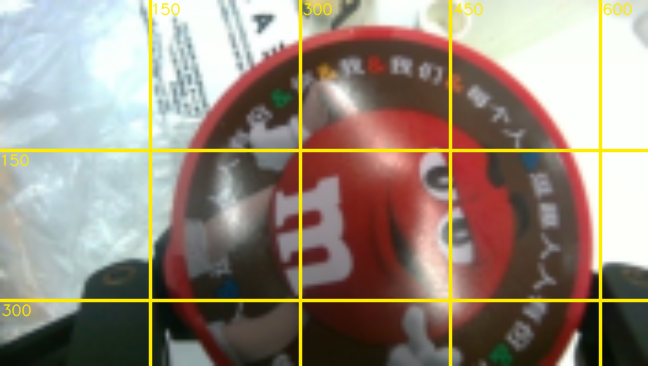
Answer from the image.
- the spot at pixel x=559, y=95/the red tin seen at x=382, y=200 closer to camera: red tin seen at x=382, y=200
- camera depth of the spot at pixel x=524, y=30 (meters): 0.202
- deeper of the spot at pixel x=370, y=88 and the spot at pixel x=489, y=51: spot at pixel x=489, y=51
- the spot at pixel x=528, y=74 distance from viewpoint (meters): 0.202
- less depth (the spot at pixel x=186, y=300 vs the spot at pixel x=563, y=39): spot at pixel x=186, y=300
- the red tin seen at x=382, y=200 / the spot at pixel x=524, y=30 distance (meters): 0.219
